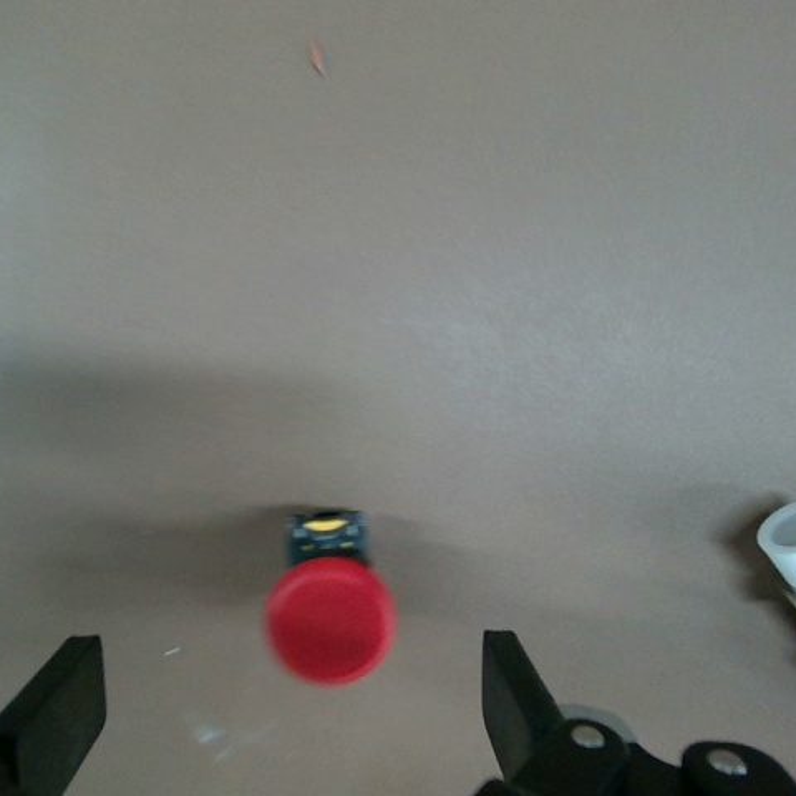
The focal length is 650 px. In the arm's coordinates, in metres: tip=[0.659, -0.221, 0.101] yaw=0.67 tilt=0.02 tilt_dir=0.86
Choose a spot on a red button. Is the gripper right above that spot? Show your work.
Red button: pixel (329, 622)
Where the gripper would land: (300, 605)
Offset right in the picture ≈ 0.008 m
Offset up in the picture ≈ -0.005 m
Picture right, in the arm's axes = (cos(yaw), sin(yaw)) = (cos(0.67), sin(0.67)) = (0.784, 0.621)
Picture up, in the arm's axes = (-sin(yaw), cos(yaw)) = (-0.621, 0.784)
Move = offset right × picture right + offset up × picture up = 0.008 × (0.784, 0.621) + (-0.005) × (-0.621, 0.784) = (0.009, 0.001) m
Target = tip + move = (0.659, -0.221) + (0.009, 0.001) = (0.668, -0.220) m
Length of the move = √(0.009² + 0.001²) = 0.009 m
Lined up (within 0.02 m)? 0.009 < 0.02, so yes
